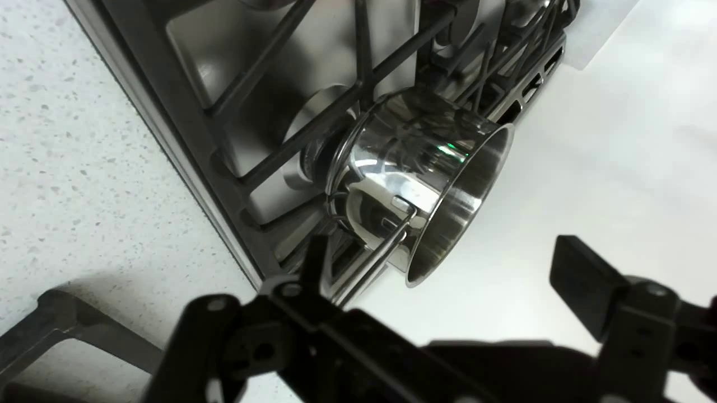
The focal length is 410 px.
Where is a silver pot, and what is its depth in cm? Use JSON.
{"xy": [417, 164], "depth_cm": 33.1}
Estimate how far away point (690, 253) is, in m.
0.616
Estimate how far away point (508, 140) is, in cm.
39.0
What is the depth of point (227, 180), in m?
0.272
